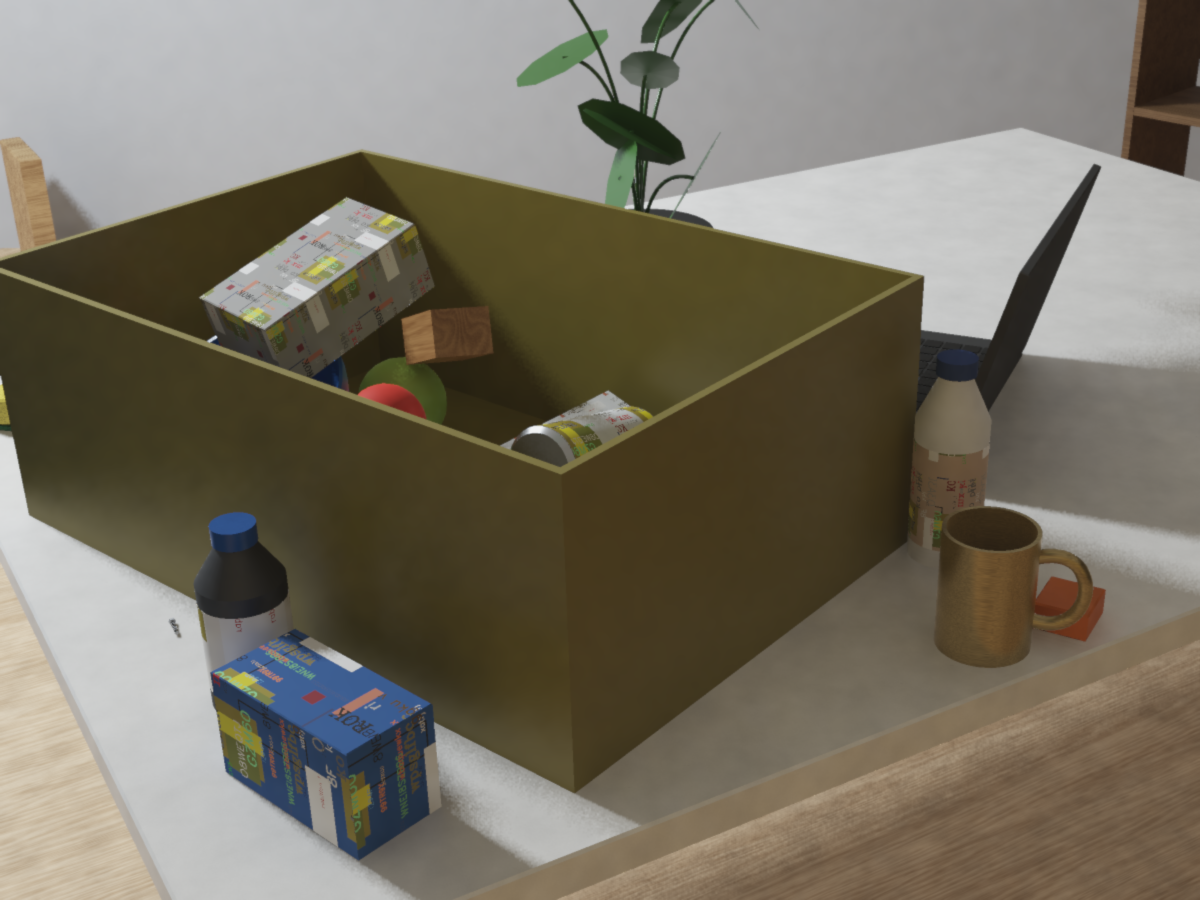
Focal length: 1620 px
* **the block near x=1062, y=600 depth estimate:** 114.4 cm
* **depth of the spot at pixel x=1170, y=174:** 213.5 cm
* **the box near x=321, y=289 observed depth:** 120.6 cm
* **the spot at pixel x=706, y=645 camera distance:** 107.4 cm
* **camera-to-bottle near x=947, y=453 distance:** 118.9 cm
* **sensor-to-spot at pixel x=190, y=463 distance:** 115.3 cm
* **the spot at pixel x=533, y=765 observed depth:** 101.5 cm
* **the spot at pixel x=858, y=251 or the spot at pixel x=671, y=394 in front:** The spot at pixel x=671, y=394
